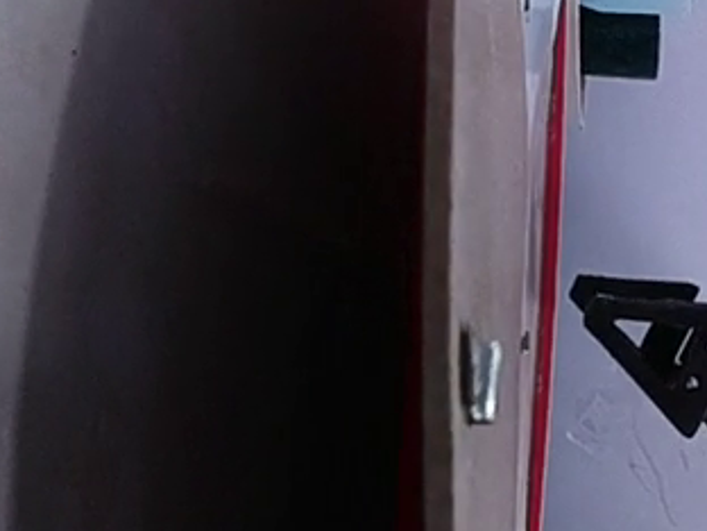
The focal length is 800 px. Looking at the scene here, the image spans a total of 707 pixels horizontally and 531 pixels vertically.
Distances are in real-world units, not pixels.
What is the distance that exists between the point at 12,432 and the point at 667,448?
81.7 centimetres

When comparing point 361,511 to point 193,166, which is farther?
point 361,511

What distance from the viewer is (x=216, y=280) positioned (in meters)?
0.113

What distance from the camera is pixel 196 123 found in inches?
4.18

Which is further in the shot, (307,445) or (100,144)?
(307,445)

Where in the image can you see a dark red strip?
(402, 509)

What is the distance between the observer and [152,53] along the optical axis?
9.5cm

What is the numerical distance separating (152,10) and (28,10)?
23 millimetres

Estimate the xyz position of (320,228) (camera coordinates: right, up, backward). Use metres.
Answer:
(-0.006, 0.007, -0.152)

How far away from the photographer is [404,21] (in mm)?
202

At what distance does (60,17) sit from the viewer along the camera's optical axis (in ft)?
0.252

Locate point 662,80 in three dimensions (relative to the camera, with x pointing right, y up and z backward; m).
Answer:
(0.343, 0.211, -0.837)

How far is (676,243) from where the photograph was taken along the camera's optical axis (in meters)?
0.811

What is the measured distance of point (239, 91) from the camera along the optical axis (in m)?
0.117

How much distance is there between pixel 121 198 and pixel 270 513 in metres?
0.067

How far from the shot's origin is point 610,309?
0.419 metres

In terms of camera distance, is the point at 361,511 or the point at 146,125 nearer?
the point at 146,125

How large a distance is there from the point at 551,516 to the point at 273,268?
763 mm
